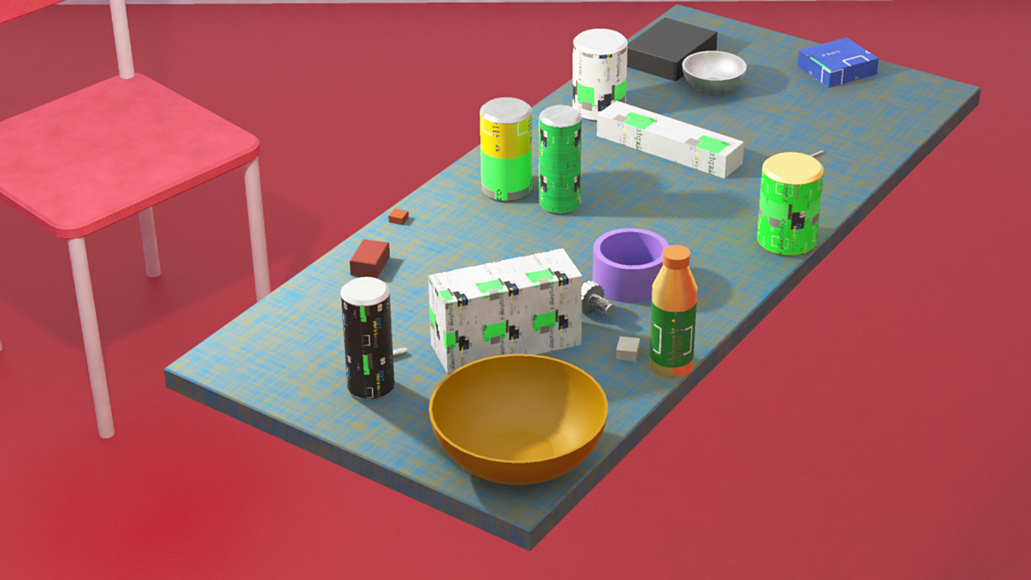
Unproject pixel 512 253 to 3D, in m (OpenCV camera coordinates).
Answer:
(-0.004, -0.046, 2.361)

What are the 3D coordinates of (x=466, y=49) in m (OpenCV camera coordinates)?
(-0.123, -0.607, 4.795)

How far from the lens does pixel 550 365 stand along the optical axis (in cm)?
206.4

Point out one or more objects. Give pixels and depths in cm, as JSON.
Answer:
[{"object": "box", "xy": [506, 308], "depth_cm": 213.1}]

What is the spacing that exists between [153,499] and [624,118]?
1251mm

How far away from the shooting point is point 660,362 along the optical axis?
7.005ft

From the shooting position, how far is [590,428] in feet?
6.63

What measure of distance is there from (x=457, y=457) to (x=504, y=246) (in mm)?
490

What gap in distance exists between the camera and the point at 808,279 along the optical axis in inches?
154.04

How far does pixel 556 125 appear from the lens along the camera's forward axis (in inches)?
93.01

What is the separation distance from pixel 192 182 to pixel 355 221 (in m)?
0.77

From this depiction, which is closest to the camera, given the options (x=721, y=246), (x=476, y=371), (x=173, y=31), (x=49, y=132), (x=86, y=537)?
(x=476, y=371)

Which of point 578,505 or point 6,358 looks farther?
point 6,358

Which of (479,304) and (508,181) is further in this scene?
(508,181)

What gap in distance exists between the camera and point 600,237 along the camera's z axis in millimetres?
2301

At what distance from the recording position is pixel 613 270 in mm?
2250

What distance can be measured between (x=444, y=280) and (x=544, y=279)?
0.11 meters

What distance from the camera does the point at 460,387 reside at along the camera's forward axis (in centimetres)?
205.2
